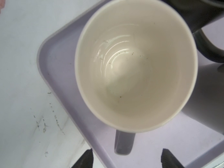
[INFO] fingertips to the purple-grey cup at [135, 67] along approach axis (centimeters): 9
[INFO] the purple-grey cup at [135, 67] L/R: right
